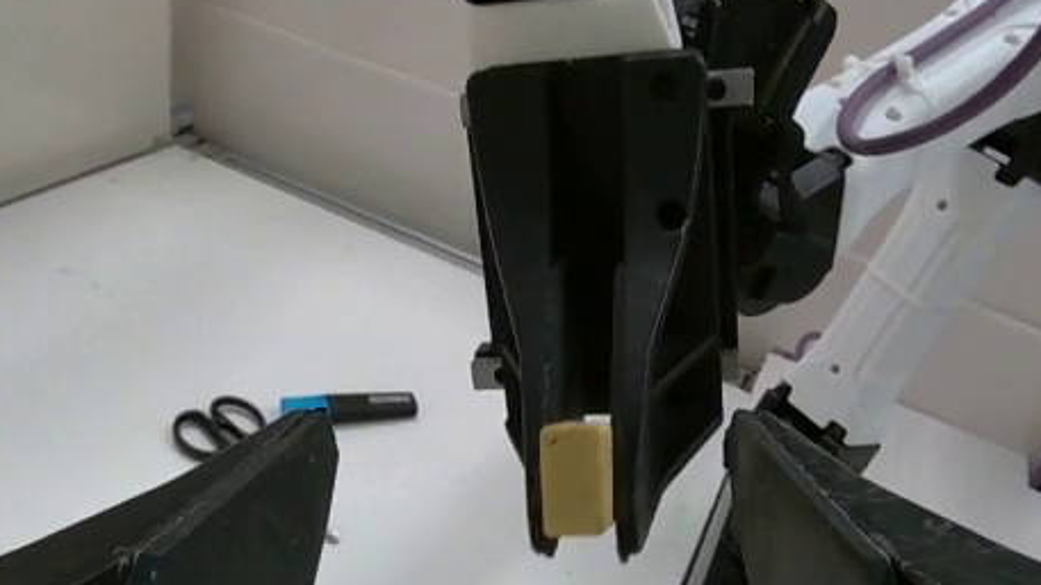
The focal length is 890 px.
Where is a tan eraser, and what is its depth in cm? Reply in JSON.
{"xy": [575, 454], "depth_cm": 18.2}
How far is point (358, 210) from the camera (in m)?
1.01
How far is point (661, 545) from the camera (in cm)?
66.8
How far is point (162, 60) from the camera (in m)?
0.98
